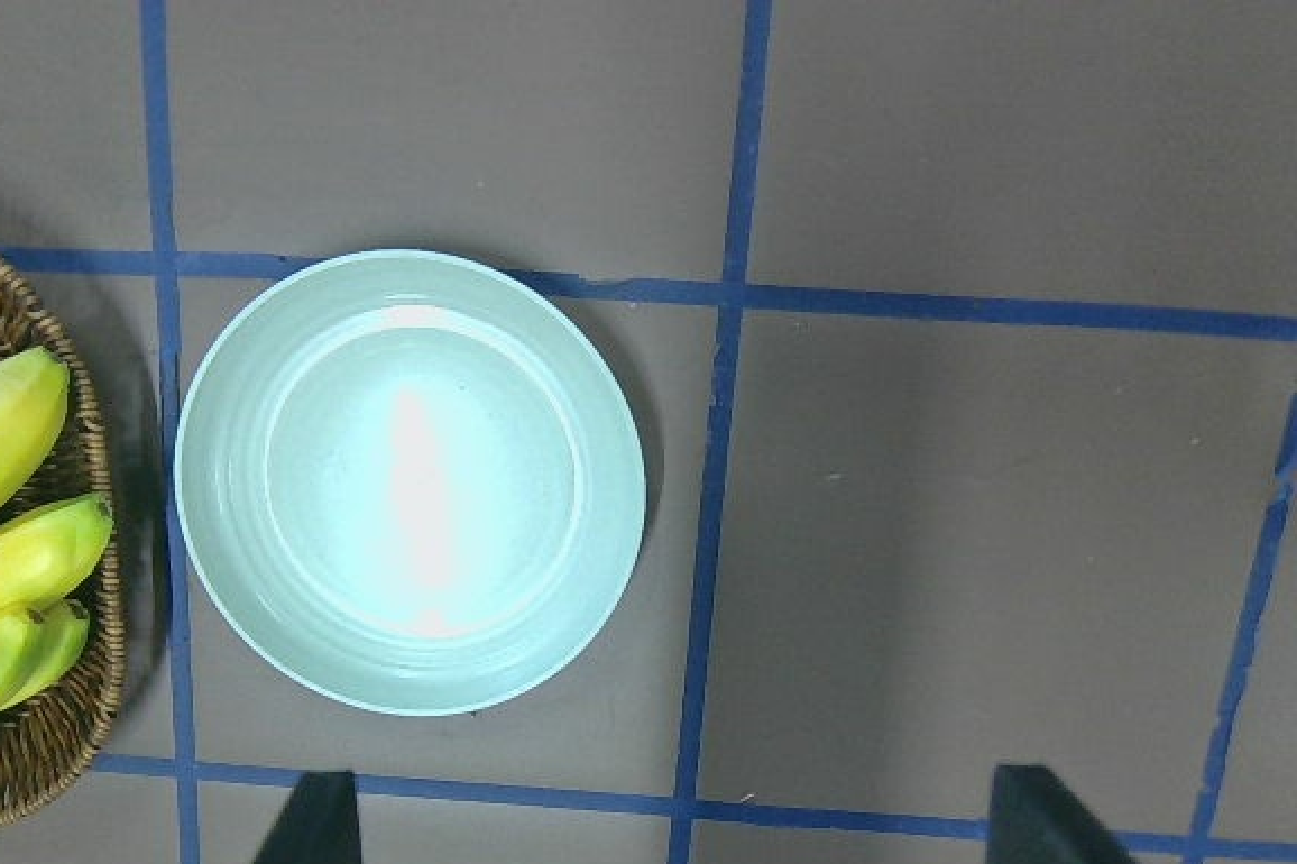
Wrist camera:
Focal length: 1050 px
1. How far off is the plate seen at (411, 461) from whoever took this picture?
Roughly 17.7 inches.
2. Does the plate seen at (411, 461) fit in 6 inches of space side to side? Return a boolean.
false
